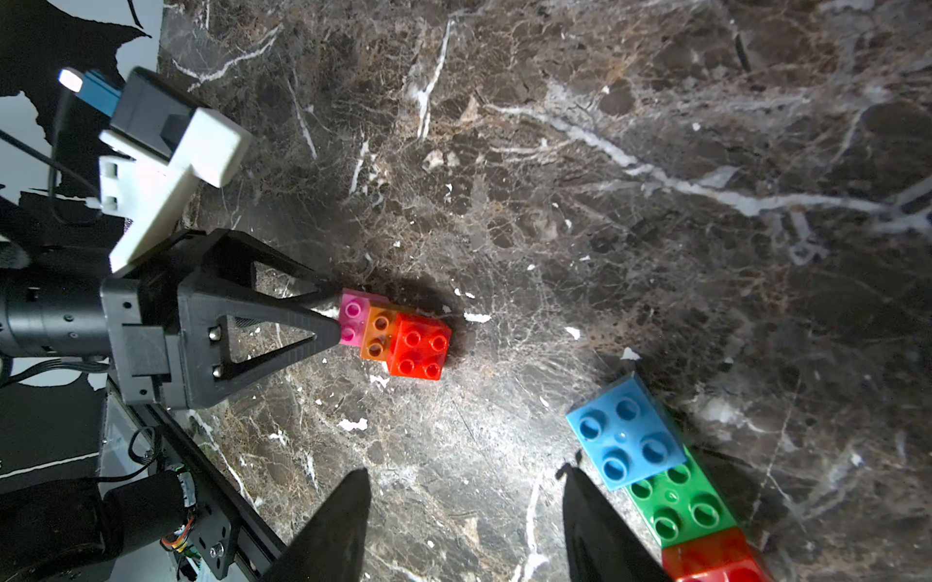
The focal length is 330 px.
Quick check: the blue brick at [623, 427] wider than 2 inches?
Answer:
Nope.
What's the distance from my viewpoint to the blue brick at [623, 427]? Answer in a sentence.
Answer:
The blue brick at [623, 427] sits 5.1 inches from the camera.
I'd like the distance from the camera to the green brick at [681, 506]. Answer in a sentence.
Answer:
The camera's distance to the green brick at [681, 506] comes out to 5.3 inches.
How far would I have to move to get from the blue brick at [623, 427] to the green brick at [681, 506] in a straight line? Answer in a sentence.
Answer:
Going straight from the blue brick at [623, 427] to the green brick at [681, 506] covers 1.7 inches.
